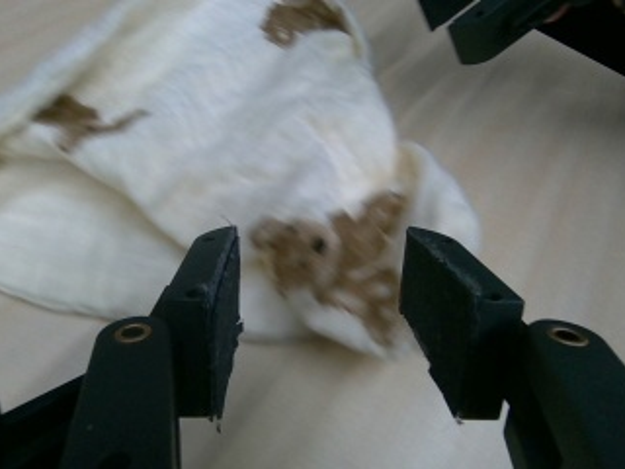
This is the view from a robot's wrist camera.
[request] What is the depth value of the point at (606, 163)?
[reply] 25.2 centimetres
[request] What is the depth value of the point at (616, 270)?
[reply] 21.1 centimetres
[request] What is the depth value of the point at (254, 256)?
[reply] 15.2 centimetres
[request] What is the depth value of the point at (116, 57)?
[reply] 21.3 centimetres
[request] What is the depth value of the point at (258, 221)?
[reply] 14.8 centimetres
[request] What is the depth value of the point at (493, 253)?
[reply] 20.0 centimetres
